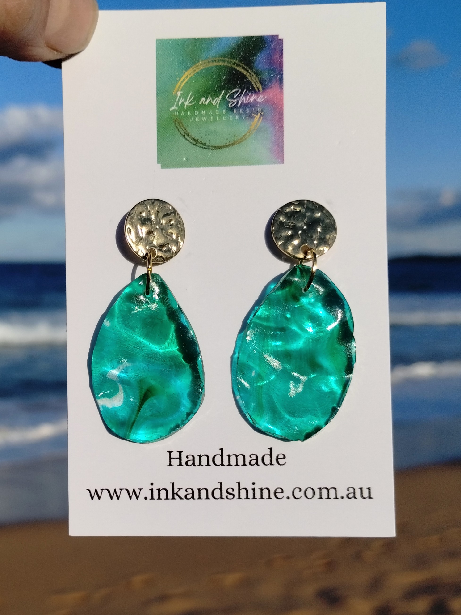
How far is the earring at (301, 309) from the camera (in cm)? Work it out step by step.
Edge pixels: (330, 213), (265, 433)
True size ≈ 3.9 cm
Size in the image = √((330 − 265)² + (433 − 213)²) = 229 px
Focal length ≈ 500 px
Distance = focal length × true size ÷ size in the image = 500 × 3.9 ÷ 229 = 8.5 cm
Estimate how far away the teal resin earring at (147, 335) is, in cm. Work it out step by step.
Edge pixels: (130, 210), (161, 439)
True size ≈ 4.0 cm
Size in the image = √((161 − 130)² + (439 − 210)²) = 231 px
Distance = focal length × true size ÷ size in the image = 500 × 4.0 ÷ 231 = 8.7 cm
